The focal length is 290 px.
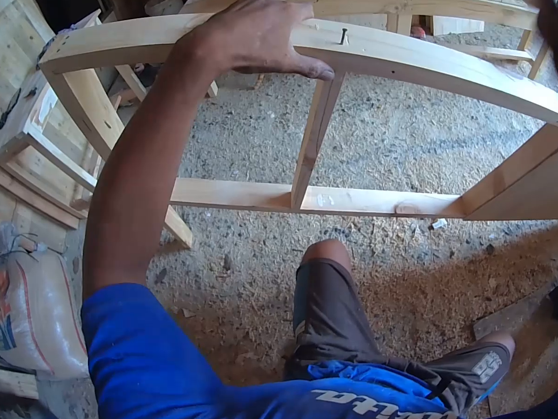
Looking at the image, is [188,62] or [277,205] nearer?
[188,62]

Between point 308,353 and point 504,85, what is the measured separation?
0.635 metres

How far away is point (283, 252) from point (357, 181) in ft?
1.284

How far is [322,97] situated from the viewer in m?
0.331

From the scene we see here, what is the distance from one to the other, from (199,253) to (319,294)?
64.0cm

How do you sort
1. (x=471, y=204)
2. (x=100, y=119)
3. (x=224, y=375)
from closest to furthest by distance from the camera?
(x=100, y=119) < (x=471, y=204) < (x=224, y=375)

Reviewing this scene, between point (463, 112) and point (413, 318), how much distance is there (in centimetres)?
98.8

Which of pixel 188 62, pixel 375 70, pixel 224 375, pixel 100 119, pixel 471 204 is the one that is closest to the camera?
pixel 188 62

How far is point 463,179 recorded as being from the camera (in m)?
0.985

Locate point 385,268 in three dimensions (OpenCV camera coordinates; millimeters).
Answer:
(358, 209, 918)

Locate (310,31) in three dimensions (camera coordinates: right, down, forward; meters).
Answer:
(0.029, -0.196, 0.271)

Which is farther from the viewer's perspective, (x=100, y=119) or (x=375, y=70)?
(x=100, y=119)

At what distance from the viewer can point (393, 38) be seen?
276 mm

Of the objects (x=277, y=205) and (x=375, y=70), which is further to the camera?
(x=277, y=205)

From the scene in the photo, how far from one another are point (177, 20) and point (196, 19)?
0.024m

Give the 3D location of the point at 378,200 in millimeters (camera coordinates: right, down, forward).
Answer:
(249, -21, 688)

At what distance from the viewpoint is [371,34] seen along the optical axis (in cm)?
27.5

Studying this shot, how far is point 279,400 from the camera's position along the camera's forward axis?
230mm

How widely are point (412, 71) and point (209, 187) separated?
52.6 centimetres

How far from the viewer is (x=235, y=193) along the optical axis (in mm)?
662

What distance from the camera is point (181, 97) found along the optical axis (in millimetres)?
220

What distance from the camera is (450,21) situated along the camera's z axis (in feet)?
4.278

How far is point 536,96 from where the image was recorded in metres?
0.279
